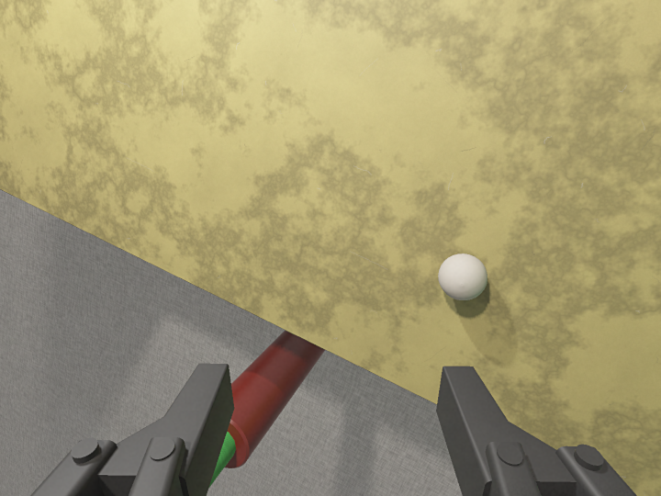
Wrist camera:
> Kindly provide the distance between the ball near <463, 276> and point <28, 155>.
about 59.7 cm
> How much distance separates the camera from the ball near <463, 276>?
about 32.7 cm
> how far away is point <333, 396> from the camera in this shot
about 162.8 cm
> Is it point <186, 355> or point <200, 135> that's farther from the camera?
point <186, 355>
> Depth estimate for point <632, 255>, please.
about 31.6 cm
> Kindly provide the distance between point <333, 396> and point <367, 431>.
about 20.4 cm
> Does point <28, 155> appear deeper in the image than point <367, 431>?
no
